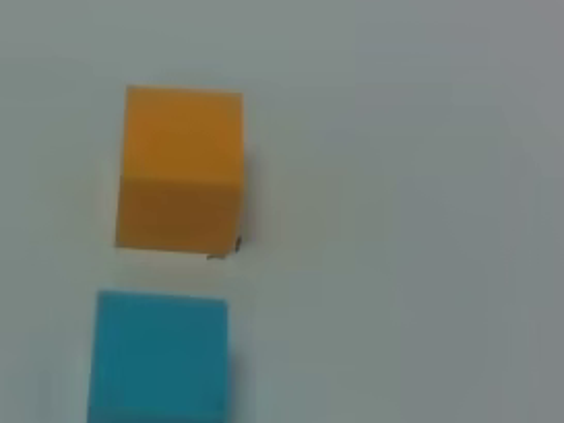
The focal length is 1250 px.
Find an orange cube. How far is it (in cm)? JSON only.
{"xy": [178, 166], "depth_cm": 41.1}
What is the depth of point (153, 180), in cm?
40.9
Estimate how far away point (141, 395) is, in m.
0.365
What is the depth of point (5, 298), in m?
0.428
